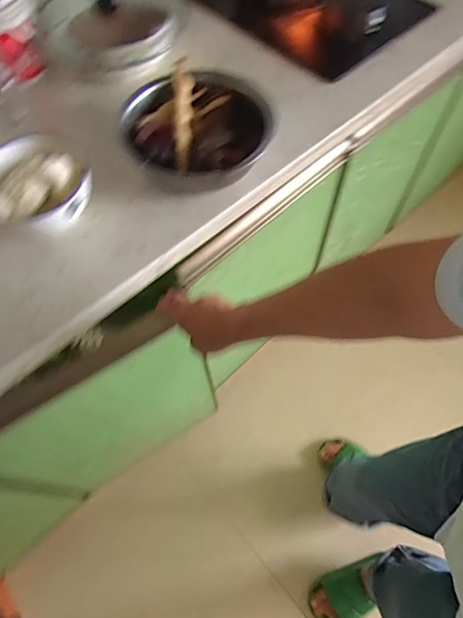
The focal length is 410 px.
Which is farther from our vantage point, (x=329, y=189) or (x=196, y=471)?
(x=196, y=471)

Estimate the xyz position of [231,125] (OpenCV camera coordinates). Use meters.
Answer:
(0.000, -0.267, 0.591)

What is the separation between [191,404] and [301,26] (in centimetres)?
90.4

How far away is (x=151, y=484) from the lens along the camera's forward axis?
1133 mm

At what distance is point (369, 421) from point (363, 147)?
0.747m

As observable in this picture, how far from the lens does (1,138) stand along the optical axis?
68.0 centimetres

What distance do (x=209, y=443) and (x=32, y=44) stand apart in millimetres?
979

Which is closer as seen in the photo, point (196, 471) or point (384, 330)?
point (384, 330)

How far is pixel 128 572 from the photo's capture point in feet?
3.475

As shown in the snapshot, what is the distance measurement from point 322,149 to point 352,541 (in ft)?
3.221

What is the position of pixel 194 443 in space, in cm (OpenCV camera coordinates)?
(-10.2, 36.9, 115.0)

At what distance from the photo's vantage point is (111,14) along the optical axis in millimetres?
685

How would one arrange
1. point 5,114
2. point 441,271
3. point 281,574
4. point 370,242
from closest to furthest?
point 441,271 < point 5,114 < point 281,574 < point 370,242

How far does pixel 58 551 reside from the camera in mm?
1052

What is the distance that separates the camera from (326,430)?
3.858 feet

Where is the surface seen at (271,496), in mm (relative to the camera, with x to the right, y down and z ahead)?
(107, 508, 1137)

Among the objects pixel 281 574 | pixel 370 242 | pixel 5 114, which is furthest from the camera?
pixel 370 242

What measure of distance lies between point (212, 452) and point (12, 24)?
103.0 cm

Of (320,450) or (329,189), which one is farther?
(320,450)

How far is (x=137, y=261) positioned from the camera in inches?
22.40

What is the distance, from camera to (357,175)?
2.845ft

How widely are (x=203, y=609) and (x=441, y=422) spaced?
77.2cm

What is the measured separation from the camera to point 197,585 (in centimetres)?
106.5
